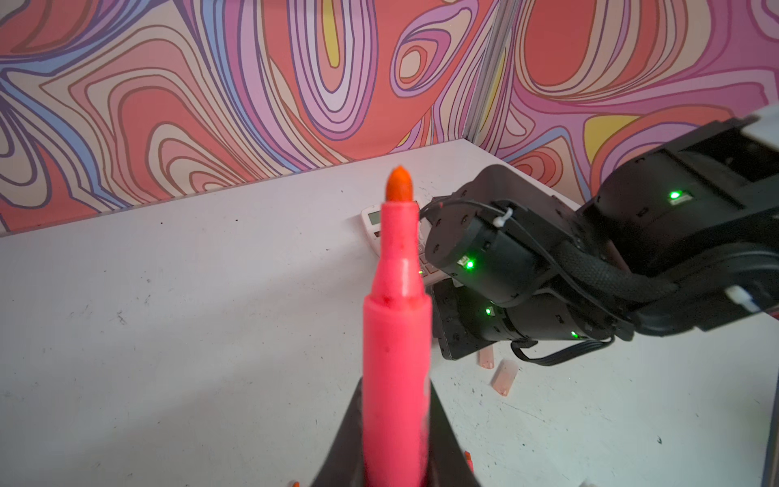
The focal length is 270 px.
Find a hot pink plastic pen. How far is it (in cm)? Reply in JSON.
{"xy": [397, 358], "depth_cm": 5.4}
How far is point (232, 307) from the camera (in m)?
0.332
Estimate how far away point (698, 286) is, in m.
0.122
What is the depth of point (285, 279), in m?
0.371
